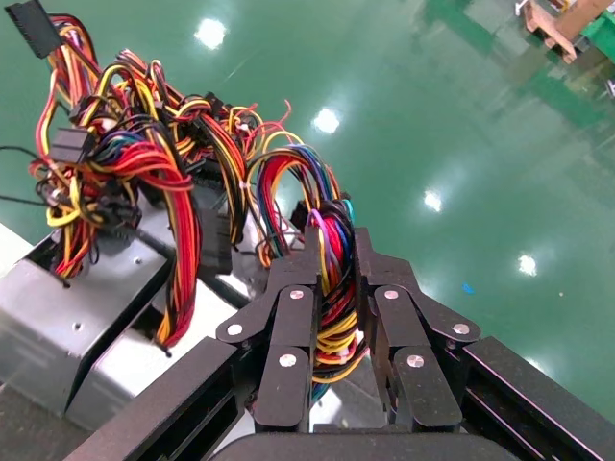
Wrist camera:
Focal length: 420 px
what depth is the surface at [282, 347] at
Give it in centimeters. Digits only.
9
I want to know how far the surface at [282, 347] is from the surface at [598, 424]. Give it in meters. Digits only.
0.06
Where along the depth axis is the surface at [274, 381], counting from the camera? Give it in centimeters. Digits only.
8
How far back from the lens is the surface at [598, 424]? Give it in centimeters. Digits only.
7
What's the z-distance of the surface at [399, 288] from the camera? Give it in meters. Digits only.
0.12
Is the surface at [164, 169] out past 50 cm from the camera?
no
